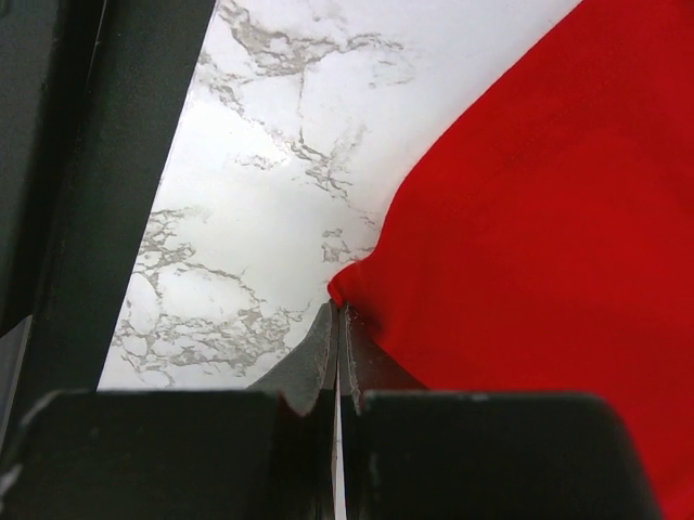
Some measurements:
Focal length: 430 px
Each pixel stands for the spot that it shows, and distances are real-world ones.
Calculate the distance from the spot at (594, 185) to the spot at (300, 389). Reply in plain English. Best guess: 113 mm.
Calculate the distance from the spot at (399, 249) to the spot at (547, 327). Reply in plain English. Best guess: 61 mm.
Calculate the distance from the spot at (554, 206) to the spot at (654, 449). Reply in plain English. Best guess: 118 mm.
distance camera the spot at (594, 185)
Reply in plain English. Estimated at 133 mm.
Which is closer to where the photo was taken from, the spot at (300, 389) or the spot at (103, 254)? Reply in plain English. Closer: the spot at (300, 389)
